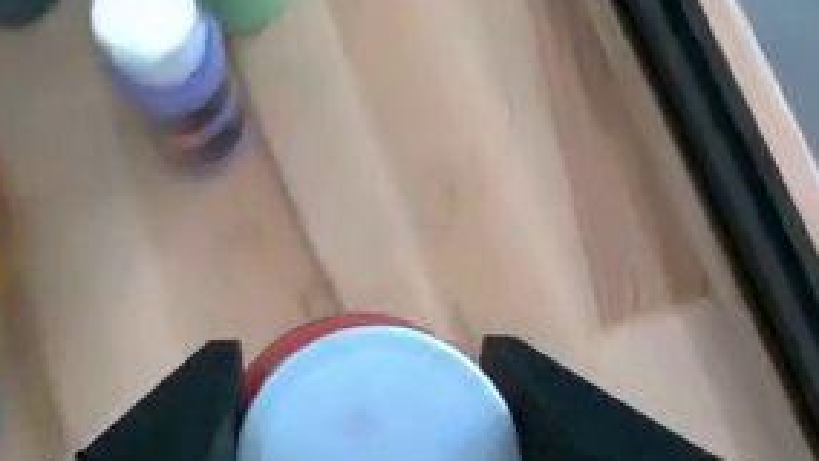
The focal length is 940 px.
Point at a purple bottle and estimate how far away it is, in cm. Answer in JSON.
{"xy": [154, 24], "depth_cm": 23.8}
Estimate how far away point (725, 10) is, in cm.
32.9
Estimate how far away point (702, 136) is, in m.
0.305
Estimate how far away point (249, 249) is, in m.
0.325
